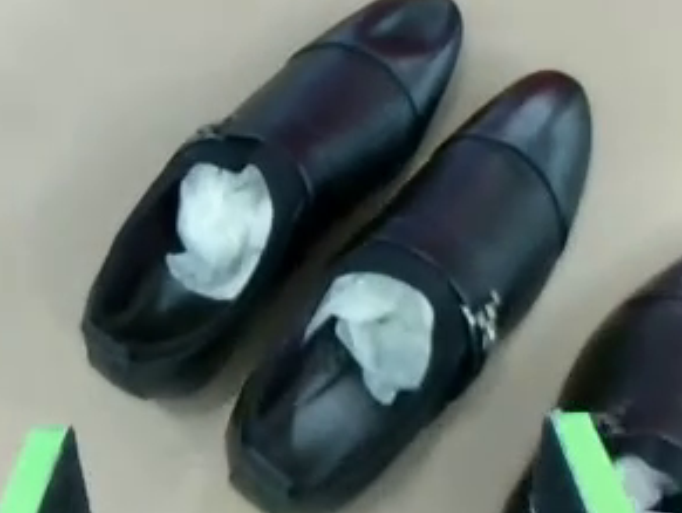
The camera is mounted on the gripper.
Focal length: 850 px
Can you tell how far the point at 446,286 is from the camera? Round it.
36 cm
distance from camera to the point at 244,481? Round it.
36 cm
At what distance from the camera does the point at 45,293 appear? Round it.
46 cm
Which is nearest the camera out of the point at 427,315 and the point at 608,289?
the point at 427,315
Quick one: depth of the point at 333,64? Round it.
43 cm
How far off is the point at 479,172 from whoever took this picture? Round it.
41 cm
